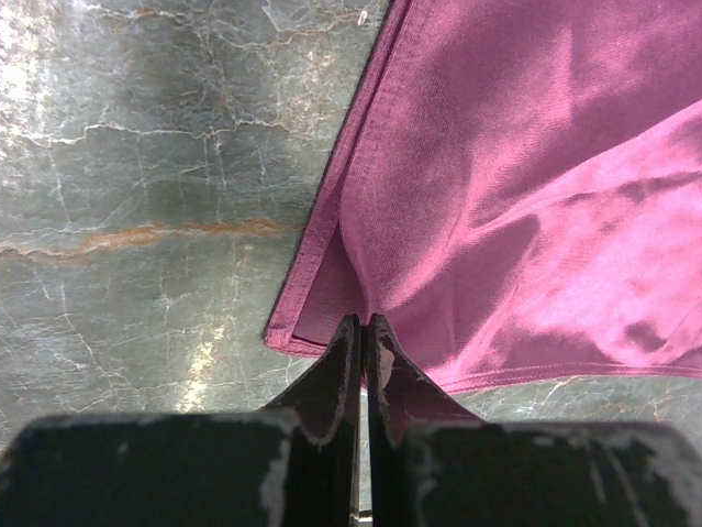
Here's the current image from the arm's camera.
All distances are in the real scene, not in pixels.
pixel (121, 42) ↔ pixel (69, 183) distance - 37 mm
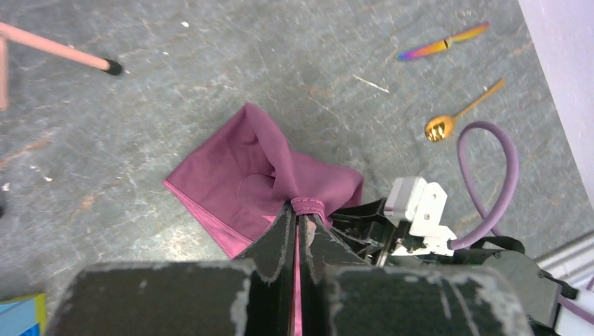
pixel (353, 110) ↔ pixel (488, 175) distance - 280 mm
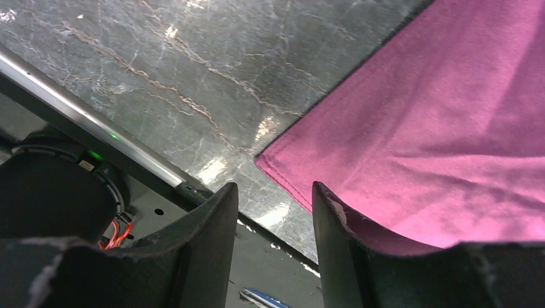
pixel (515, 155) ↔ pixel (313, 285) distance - 176 mm
